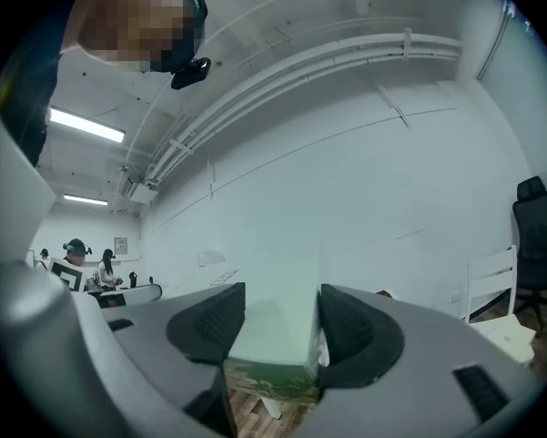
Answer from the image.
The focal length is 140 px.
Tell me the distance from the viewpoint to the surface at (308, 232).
~1.22 meters
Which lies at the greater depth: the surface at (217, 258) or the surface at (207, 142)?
the surface at (207, 142)
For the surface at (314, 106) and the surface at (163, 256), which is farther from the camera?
the surface at (163, 256)
